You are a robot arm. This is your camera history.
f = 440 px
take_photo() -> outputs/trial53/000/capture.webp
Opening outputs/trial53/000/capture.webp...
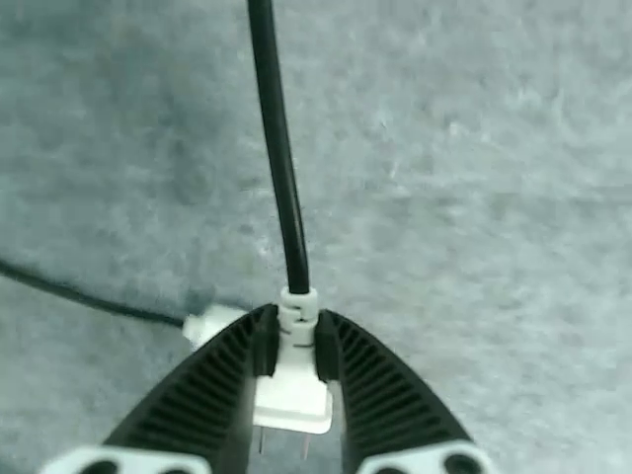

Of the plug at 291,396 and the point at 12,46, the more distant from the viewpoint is the point at 12,46.
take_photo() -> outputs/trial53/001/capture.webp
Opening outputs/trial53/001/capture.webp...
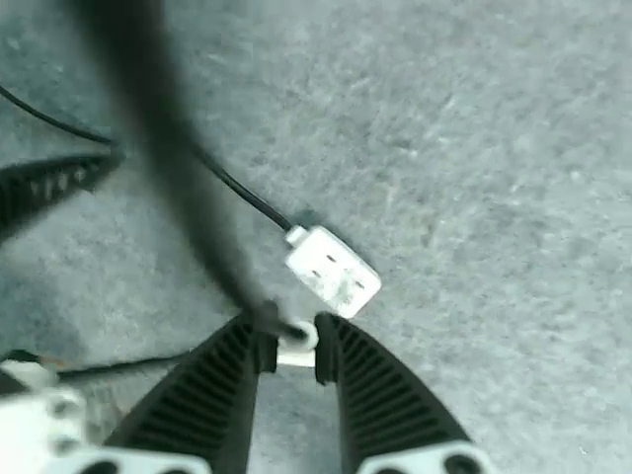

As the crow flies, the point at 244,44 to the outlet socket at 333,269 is fourteen centimetres.
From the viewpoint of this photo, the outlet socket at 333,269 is twenty-five centimetres away.
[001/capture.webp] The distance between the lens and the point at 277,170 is twenty-six centimetres.
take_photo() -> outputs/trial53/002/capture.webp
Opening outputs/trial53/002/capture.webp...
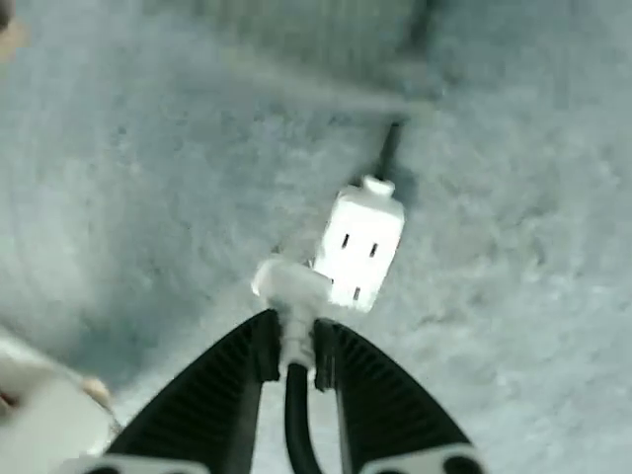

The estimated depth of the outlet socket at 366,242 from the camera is eighteen centimetres.
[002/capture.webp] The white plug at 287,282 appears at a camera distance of fourteen centimetres.
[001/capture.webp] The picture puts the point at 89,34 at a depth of twenty-six centimetres.
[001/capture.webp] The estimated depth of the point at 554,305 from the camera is twenty-six centimetres.
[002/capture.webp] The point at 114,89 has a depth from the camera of eighteen centimetres.
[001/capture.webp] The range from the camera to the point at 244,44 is twenty-five centimetres.
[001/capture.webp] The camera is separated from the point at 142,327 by twenty-seven centimetres.
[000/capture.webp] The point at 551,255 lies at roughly twenty-one centimetres from the camera.
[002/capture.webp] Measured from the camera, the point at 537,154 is eighteen centimetres away.
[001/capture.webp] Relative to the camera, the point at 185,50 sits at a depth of twenty-five centimetres.
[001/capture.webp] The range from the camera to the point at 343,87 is twenty-five centimetres.
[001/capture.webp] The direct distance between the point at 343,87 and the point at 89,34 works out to fifteen centimetres.
